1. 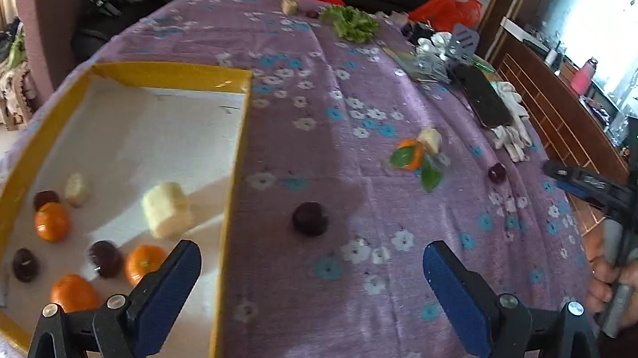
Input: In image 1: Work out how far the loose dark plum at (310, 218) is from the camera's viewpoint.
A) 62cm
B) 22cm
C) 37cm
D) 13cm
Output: B
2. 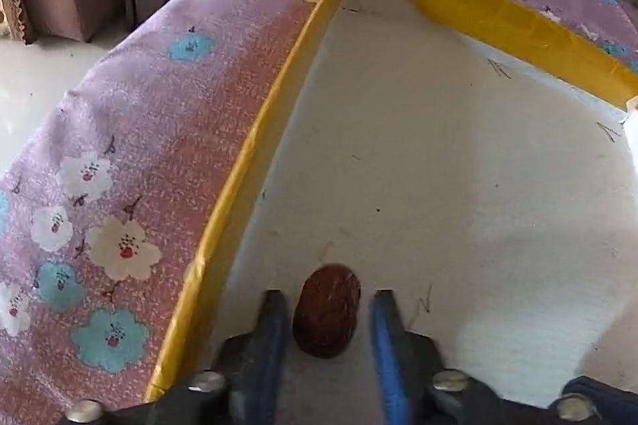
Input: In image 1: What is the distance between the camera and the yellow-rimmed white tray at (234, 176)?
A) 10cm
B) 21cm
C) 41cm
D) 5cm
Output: B
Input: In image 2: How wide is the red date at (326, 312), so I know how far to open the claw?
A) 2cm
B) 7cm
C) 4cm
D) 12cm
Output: A
